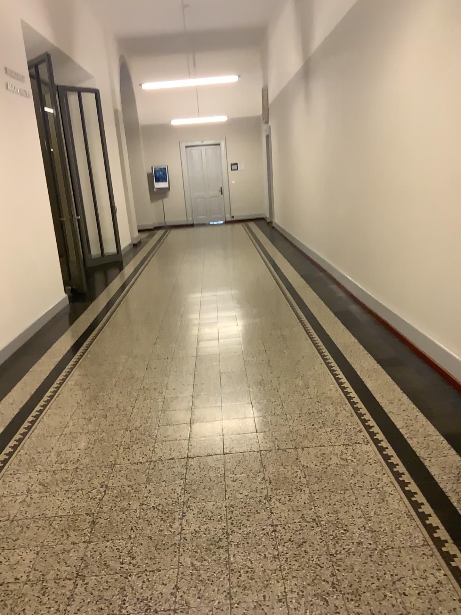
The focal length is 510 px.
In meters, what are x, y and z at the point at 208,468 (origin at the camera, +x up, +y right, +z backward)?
(-0.89, -0.11, -2.70)

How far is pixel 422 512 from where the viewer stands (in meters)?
2.22

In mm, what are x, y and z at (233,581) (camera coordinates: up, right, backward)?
(-1073, 13, -1953)

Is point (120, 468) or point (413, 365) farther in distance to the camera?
point (413, 365)

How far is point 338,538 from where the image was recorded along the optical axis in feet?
6.93

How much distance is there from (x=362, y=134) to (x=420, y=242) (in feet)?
5.39

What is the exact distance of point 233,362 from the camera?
4137 millimetres

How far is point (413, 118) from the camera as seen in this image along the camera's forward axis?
12.3 feet

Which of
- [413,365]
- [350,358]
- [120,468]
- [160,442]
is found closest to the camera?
[120,468]

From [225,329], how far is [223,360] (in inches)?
32.5

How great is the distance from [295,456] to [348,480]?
1.12 feet

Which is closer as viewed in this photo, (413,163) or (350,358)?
(413,163)

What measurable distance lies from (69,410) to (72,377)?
1.97 ft

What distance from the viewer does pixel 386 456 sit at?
265 centimetres

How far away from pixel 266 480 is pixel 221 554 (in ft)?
1.80

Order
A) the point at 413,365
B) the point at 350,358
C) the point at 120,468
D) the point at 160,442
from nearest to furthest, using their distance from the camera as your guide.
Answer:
the point at 120,468 < the point at 160,442 < the point at 413,365 < the point at 350,358

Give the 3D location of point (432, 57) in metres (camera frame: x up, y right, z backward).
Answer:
(1.62, 1.35, -3.40)

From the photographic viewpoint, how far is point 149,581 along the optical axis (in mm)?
1984

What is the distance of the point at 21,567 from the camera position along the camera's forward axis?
2105mm

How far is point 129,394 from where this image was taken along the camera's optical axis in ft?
12.1

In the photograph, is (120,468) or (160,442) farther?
(160,442)

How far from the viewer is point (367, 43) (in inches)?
185

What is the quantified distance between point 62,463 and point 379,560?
1.75 metres
